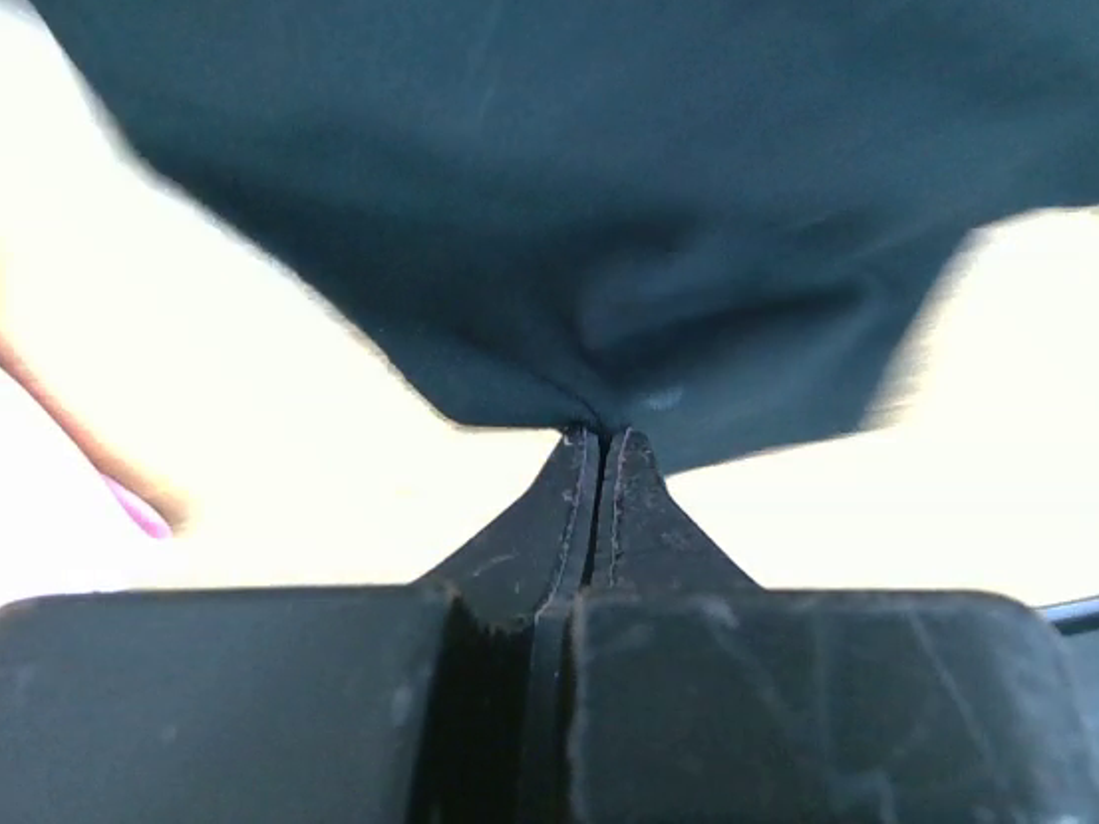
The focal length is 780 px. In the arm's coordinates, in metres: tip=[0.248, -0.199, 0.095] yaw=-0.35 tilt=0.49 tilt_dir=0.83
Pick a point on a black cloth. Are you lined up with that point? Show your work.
Black cloth: pixel (636, 149)
Going straight down, the gripper lands at: (564, 302)
Offset right in the image ≈ 0.019 m
Offset up in the image ≈ 0.043 m
Image right, in the arm's axes = (cos(yaw), sin(yaw)) = (cos(-0.35), sin(-0.35)) = (0.939, -0.343)
Image up, in the arm's axes = (-sin(yaw), cos(yaw)) = (0.343, 0.939)
Move = offset right × image right + offset up × image up = 0.019 × (0.939, -0.343) + 0.043 × (0.343, 0.939) = (0.033, 0.034) m
Goal = tip + move = (0.248, -0.199) + (0.033, 0.034) = (0.281, -0.165) m
Distance to move = √(0.033² + 0.034²) = 0.047 m
Lined up (within 0.02 m)? 0.047 ≥ 0.02, so no
